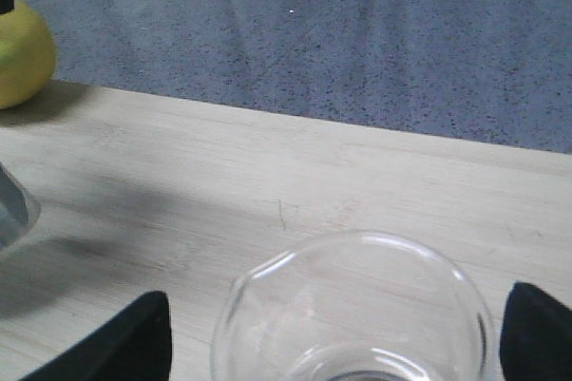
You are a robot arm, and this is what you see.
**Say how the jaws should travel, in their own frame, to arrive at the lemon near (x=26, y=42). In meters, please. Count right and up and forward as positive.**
(-0.165, 0.044, 0.189)

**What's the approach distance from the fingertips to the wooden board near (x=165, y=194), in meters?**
0.114

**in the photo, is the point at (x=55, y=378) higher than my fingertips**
no

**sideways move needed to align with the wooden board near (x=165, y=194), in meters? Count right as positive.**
-0.077

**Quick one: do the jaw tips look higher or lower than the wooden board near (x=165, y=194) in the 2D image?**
lower

